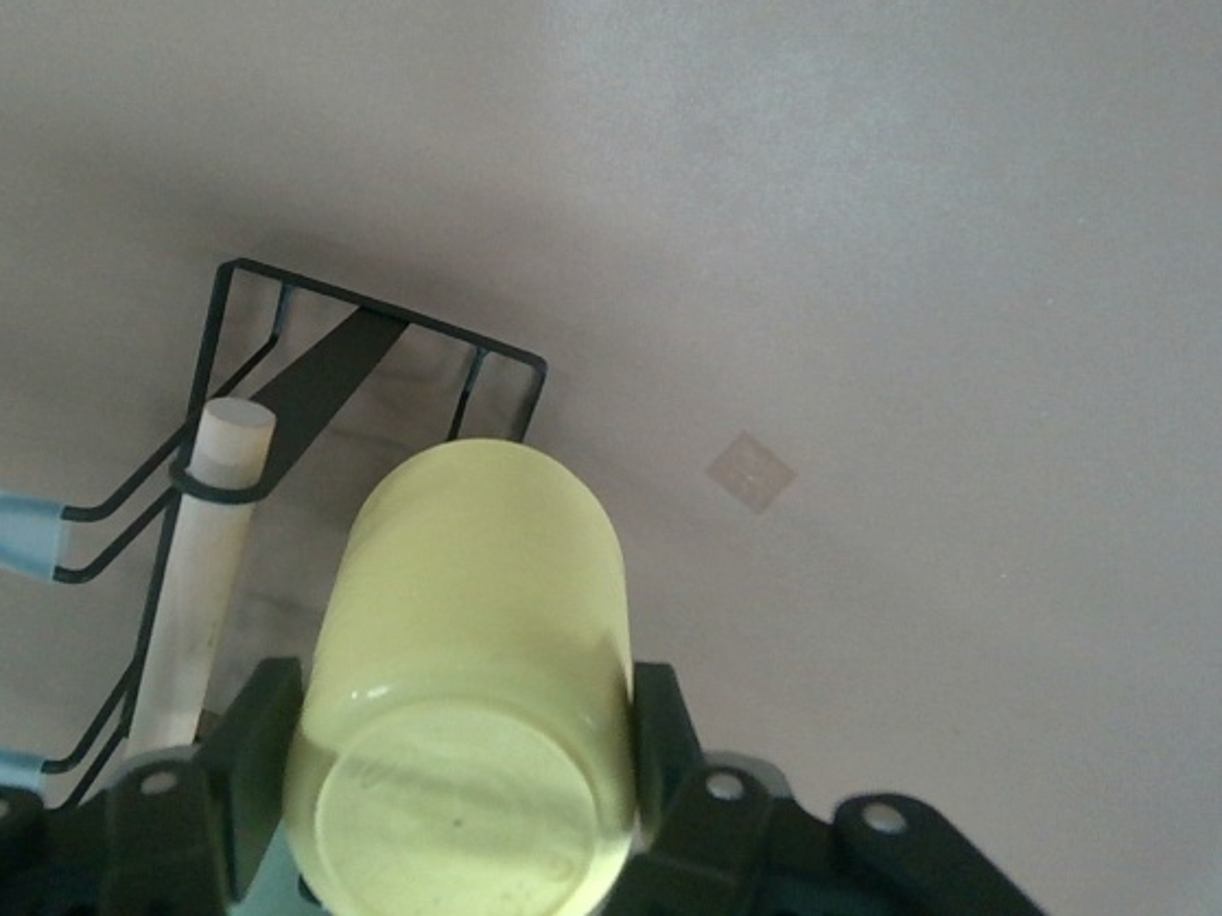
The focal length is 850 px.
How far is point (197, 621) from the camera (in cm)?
17.1
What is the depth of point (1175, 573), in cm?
34.4
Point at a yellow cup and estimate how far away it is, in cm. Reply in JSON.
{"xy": [462, 774], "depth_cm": 12.6}
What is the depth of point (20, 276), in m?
0.332
